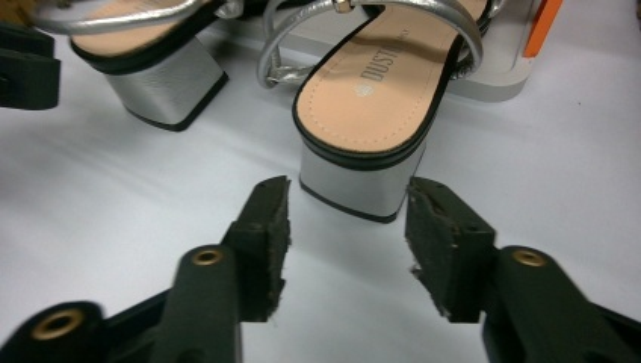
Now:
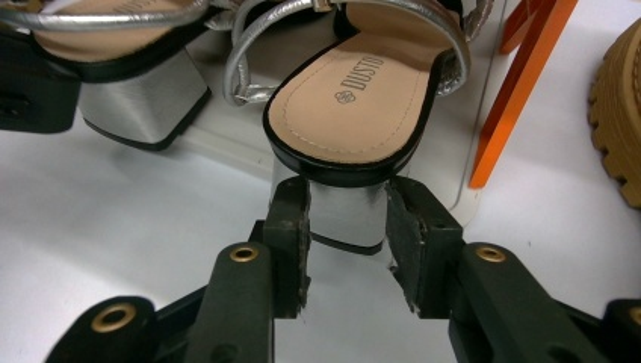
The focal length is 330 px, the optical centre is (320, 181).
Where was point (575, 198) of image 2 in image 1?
[623, 73]
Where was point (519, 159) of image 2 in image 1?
[568, 46]
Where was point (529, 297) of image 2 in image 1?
on the gripper
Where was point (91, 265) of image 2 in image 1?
[205, 119]
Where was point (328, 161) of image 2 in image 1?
moved
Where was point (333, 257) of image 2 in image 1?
hidden
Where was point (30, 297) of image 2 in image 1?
[162, 138]
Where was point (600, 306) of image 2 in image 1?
out of view
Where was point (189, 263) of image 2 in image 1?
[284, 117]
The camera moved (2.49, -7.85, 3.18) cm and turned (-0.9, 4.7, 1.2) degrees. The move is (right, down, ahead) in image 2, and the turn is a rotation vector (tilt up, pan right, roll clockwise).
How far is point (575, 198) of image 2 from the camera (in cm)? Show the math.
Same point in image 1: (623, 73)
Lens distortion: small
Corrected for the turn = (623, 73) rotated by (0.9, -4.7, -1.2) degrees = (576, 69)
Parallax in y = 69 - 198 = -129 px
Pixels from centre = 69 - 181 = -112 px
Depth = (focal length * move down - pixels from centre * move ahead) / parallax = (330 * (-7.85) - (-112) * 3.18) / (-129) = (-2590.5 - (-356.16)) / (-129) = -2234.34 / (-129) = 17.3 cm
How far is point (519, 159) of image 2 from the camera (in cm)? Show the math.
Same point in image 1: (568, 46)
Lens distortion: small
Corrected for the turn = (568, 46) rotated by (0.9, -4.7, -1.2) degrees = (527, 43)
Parallax in y = 43 - 159 = -116 px
Pixels from centre = 43 - 181 = -138 px
Depth = (focal length * move down - pixels from centre * move ahead) / parallax = (330 * (-7.85) - (-138) * 3.18) / (-116) = (-2590.5 - (-438.84)) / (-116) = -2151.66 / (-116) = 18.5 cm
